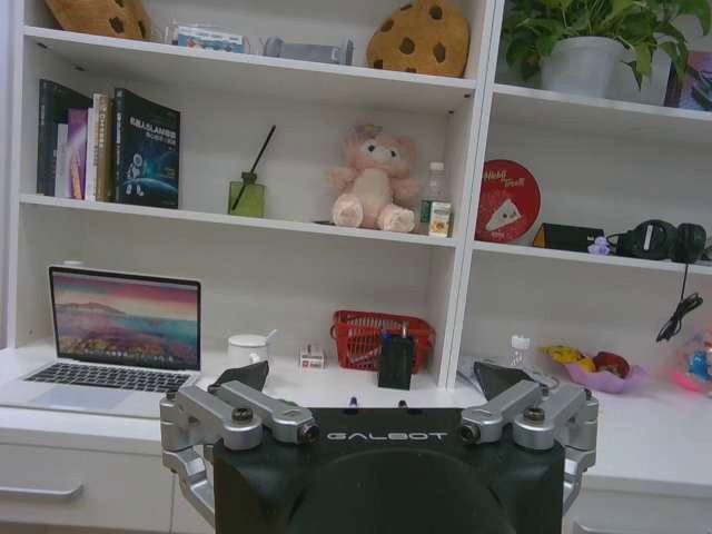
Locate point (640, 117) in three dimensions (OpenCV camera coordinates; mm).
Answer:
(670, -355, 998)

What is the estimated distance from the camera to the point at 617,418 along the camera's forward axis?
3.036ft

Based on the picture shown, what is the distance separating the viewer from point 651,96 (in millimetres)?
1134

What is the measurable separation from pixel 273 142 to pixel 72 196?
1.613ft

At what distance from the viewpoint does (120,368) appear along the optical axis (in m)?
0.881

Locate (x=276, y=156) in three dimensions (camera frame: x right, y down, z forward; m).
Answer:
(-0.197, -0.306, 1.164)

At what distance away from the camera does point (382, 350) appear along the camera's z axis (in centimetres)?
95.1

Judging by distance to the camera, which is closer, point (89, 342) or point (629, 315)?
point (89, 342)

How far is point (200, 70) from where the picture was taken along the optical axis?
3.243ft

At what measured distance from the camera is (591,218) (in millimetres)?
1219

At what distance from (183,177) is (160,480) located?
2.546ft

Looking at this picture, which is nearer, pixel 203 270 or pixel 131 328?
pixel 131 328

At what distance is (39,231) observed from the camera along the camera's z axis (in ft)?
3.272

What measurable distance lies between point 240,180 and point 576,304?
1000 millimetres

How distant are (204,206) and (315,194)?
11.81 inches

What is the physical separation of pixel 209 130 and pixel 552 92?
0.837 meters

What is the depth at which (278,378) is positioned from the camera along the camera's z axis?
0.949 metres

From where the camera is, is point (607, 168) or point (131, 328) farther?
point (607, 168)

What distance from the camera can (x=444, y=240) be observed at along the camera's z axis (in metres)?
0.965

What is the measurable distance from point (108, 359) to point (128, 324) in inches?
3.74

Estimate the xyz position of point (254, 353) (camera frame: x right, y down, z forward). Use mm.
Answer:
(-189, 163, 859)
